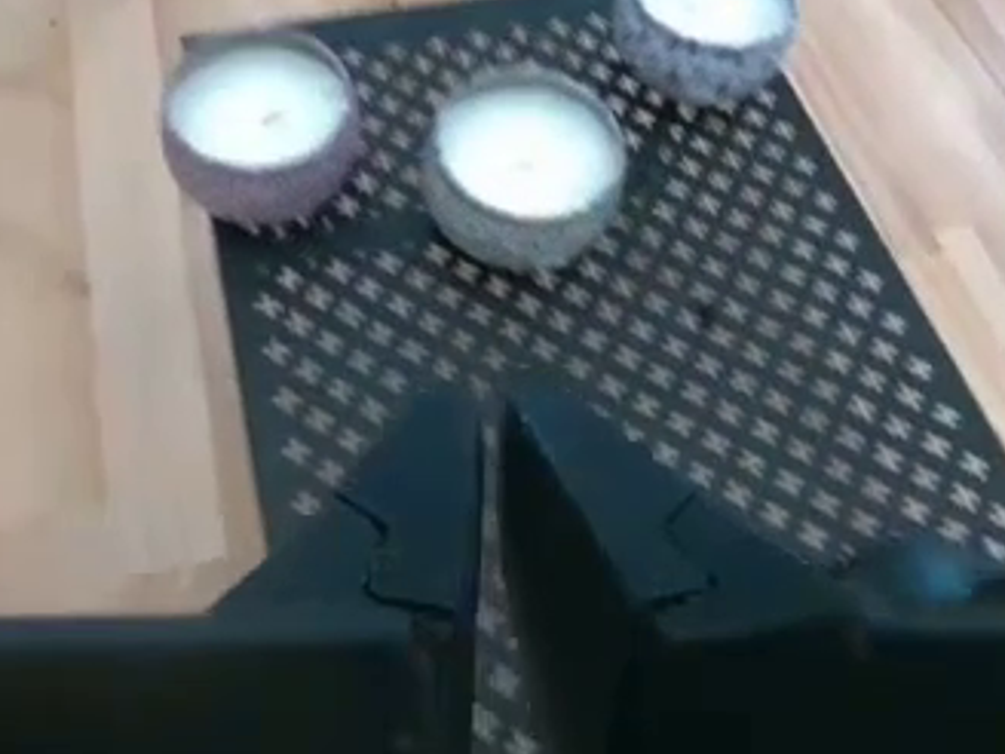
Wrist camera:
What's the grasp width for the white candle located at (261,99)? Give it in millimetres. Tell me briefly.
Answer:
57 millimeters wide.
